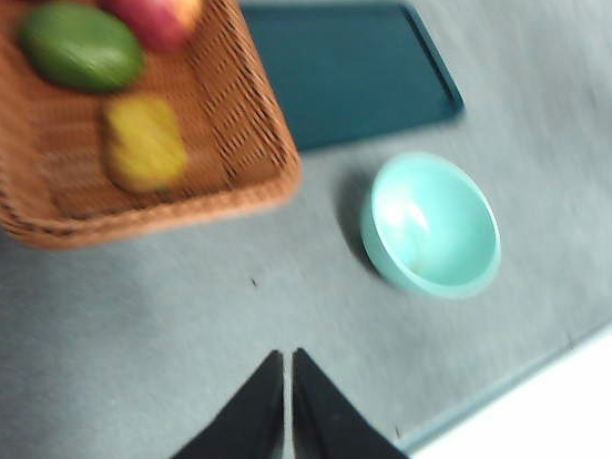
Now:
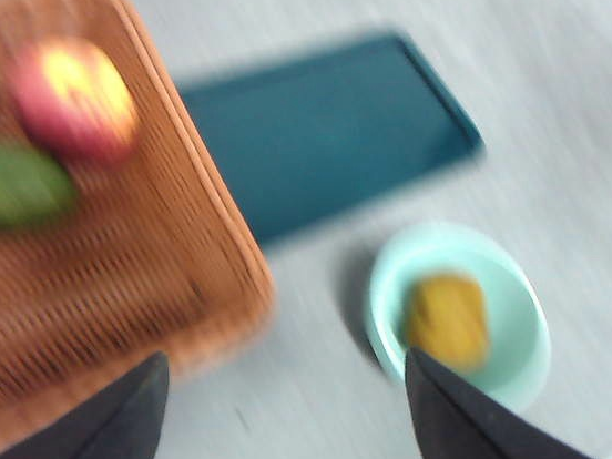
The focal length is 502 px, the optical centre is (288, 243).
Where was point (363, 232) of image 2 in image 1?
[362, 160]
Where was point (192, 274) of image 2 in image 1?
[225, 158]
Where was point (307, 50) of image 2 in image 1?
[332, 2]
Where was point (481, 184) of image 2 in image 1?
[459, 142]
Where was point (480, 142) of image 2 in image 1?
[462, 107]
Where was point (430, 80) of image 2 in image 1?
[429, 50]
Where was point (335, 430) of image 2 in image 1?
[325, 303]
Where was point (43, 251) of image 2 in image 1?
[103, 112]
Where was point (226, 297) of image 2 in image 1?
[259, 174]
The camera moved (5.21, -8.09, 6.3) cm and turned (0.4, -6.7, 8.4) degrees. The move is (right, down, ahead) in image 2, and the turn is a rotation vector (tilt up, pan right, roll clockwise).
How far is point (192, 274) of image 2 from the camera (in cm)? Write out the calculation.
In image 1: (225, 158)
Lens distortion: small
Corrected for the turn = (225, 158) rotated by (-0.4, 6.7, -8.4) degrees = (273, 168)
Parallax in y = 168 - 274 = -106 px
Pixels from centre = 168 - 243 = -75 px
Depth = (focal length × move down - pixels from centre × move ahead) / parallax = (502 × (-8.09) - (-75) × 6.3) / (-106) = (-4061.18 - (-472.5)) / (-106) = -3588.68 / (-106) = 33.9 cm
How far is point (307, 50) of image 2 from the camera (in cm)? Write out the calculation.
In image 1: (332, 2)
Lens distortion: small
Corrected for the turn = (332, 2) rotated by (-0.4, 6.7, -8.4) degrees = (355, -5)
Parallax in y = -5 - 50 = -55 px
Pixels from centre = -5 - 243 = -248 px
Depth = (focal length × move down - pixels from centre × move ahead) / parallax = (502 × (-8.09) - (-248) × 6.3) / (-55) = (-4061.18 - (-1562.4)) / (-55) = -2498.78 / (-55) = 45.4 cm
